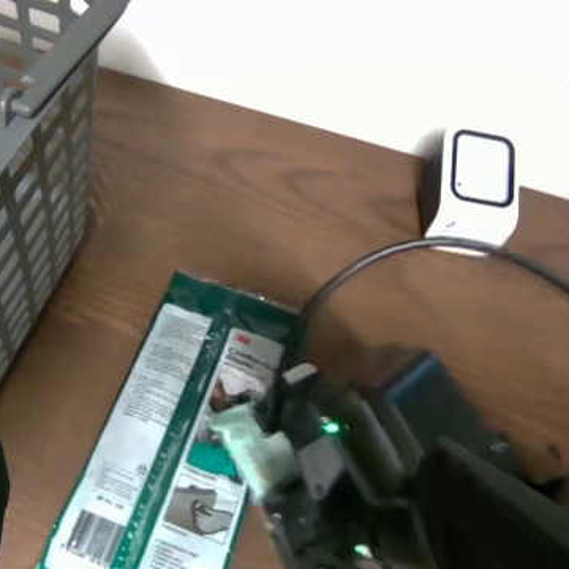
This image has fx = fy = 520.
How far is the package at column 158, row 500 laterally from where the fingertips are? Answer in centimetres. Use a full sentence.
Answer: The left/right displacement of the package at column 158, row 500 relative to the tool tip is 4.0 cm to the left.
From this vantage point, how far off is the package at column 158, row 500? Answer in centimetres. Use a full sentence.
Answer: Measured from the camera, the package at column 158, row 500 is 40.8 cm away.
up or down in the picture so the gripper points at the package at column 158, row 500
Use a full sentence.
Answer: In the camera picture, the vertical way to aim at the package at column 158, row 500 is down.
